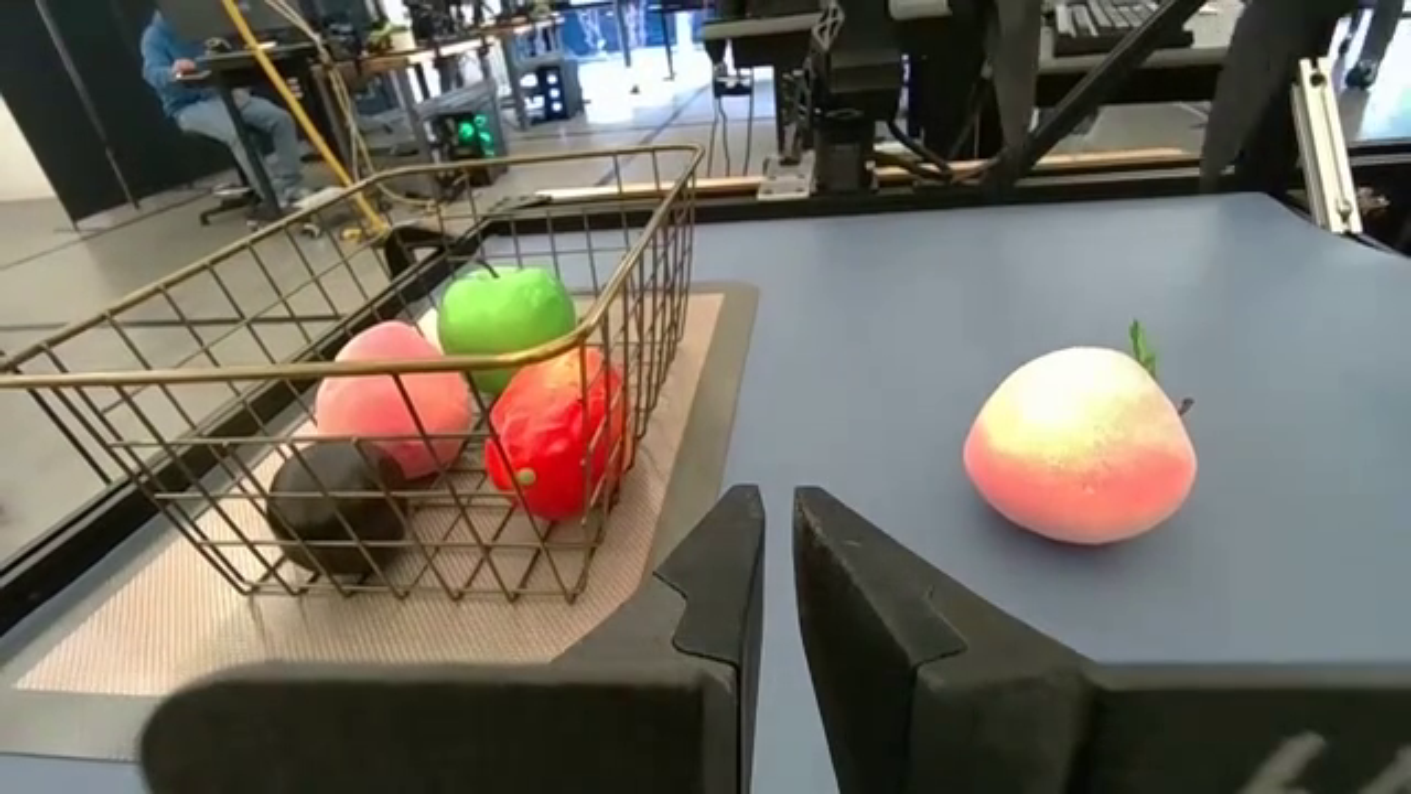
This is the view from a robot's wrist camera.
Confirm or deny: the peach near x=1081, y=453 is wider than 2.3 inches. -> yes
